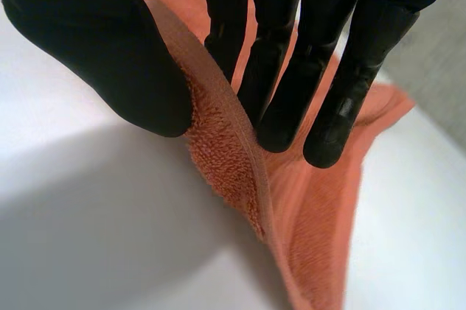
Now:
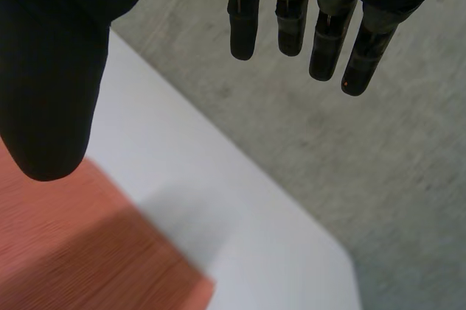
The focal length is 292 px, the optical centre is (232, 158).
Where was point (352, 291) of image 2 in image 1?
out of view
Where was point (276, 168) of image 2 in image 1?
[453, 132]
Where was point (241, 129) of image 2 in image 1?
[416, 86]
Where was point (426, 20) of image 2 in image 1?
out of view
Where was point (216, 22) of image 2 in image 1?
out of view
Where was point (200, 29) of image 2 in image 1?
out of view
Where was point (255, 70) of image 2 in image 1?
[450, 16]
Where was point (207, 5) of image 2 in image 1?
out of view
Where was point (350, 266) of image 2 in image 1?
out of view
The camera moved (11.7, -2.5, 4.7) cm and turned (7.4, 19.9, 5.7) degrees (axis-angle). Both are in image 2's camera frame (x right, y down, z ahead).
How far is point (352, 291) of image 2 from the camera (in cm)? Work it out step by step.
Same point in image 1: out of view, so can't triangulate
Estimated depth ≈ 49.2 cm
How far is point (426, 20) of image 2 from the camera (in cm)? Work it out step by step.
Same point in image 1: out of view, so can't triangulate
Estimated depth ≈ 49.7 cm
